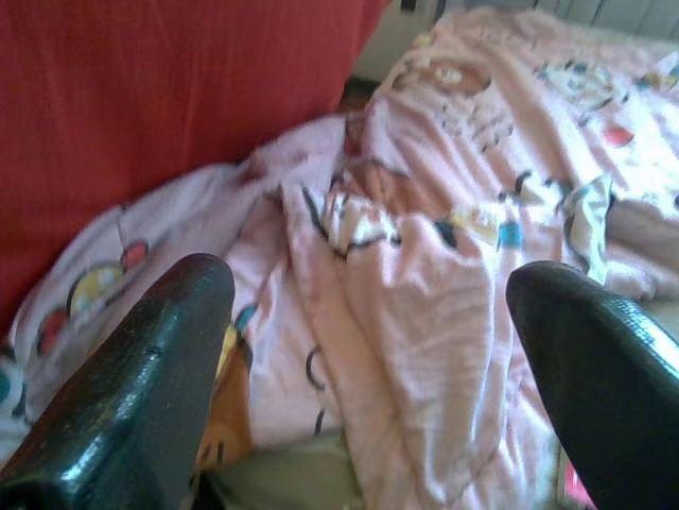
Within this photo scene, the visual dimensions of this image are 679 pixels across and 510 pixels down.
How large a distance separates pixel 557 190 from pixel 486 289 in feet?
1.067

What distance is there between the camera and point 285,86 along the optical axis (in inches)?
21.03

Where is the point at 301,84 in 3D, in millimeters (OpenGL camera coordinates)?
(-48, 225, -563)

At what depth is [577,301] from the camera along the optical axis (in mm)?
76

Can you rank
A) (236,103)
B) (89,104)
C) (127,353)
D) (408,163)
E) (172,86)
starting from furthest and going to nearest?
(408,163)
(236,103)
(172,86)
(89,104)
(127,353)

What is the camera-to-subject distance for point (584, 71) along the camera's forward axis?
3.100 ft

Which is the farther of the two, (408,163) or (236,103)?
(408,163)

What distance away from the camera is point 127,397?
5.7 cm

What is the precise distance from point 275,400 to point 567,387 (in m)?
0.298

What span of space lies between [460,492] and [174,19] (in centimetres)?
42.3

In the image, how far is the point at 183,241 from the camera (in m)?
0.429

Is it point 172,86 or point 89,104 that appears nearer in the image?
point 89,104

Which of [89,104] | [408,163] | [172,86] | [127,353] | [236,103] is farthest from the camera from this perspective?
[408,163]

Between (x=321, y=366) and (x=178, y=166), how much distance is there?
0.932ft

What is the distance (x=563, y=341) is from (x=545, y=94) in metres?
0.880

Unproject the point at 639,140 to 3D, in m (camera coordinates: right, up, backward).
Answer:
(0.536, 0.204, -0.751)

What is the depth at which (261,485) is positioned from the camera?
37.6 centimetres

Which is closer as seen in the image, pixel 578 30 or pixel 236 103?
pixel 236 103

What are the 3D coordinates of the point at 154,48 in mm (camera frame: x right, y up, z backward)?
(-143, 161, -333)

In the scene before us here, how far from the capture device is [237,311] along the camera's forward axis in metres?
0.386

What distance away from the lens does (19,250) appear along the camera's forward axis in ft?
1.175

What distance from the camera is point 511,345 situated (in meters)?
0.388

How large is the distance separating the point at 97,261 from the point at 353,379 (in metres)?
0.259
